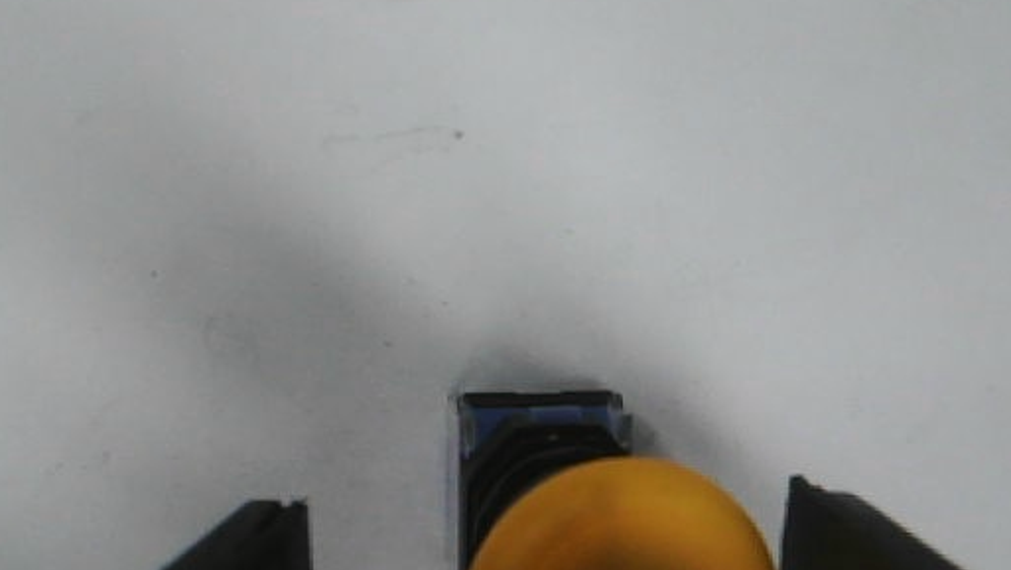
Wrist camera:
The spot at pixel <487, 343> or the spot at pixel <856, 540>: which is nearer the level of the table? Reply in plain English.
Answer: It's the spot at pixel <487, 343>.
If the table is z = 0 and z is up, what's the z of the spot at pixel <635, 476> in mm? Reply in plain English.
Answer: Its height is 72 mm.
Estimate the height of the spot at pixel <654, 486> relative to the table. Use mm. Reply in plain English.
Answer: Its height is 72 mm.
